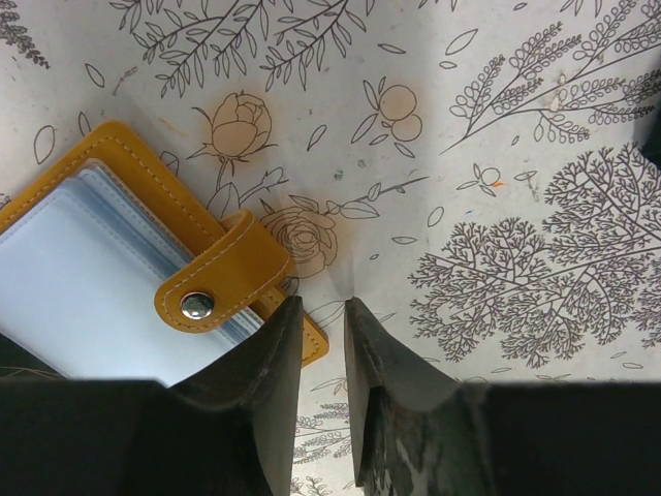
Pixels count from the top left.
Question: Determine whether the point at (273,178) is positioned at a distance of less than 20 centimeters from the camera.
Answer: Yes.

Question: Please determine how far apart the point at (156,354) and the point at (25,83) are. Round it.
Answer: 9 centimeters.

Question: Work out whether the point at (335,409) or the point at (294,234) is the more distant one.
Answer: The point at (335,409).

